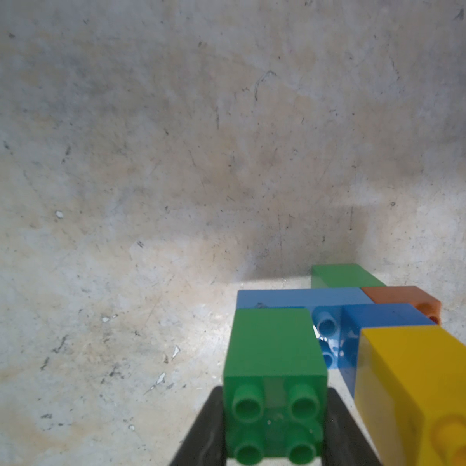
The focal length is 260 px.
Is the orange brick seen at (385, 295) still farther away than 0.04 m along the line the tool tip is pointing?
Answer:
No.
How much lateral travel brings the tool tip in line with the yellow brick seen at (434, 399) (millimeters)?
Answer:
Roughly 40 mm right.
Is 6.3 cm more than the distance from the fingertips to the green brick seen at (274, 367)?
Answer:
Yes.
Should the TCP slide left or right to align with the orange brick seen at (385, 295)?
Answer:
The orange brick seen at (385, 295)? right.
